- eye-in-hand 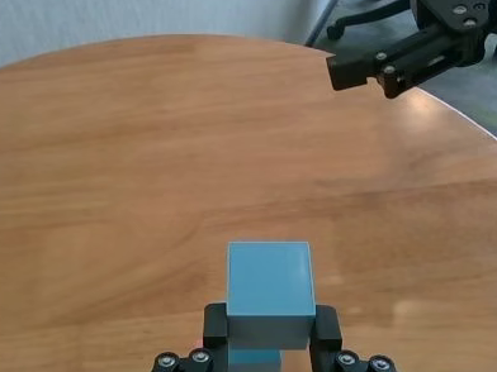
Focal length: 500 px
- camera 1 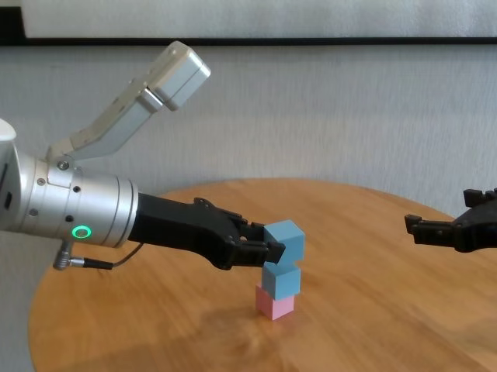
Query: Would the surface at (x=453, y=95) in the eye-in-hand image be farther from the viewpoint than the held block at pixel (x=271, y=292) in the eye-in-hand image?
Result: Yes
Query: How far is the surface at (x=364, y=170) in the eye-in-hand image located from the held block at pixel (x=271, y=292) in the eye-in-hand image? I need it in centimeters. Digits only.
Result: 20.9
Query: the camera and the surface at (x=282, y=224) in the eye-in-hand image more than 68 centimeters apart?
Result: No
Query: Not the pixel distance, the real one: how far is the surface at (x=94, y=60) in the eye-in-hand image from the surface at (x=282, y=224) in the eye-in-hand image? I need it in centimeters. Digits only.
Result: 26.1
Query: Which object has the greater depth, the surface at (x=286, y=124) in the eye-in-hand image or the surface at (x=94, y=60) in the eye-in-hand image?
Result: surface at (x=94, y=60) in the eye-in-hand image
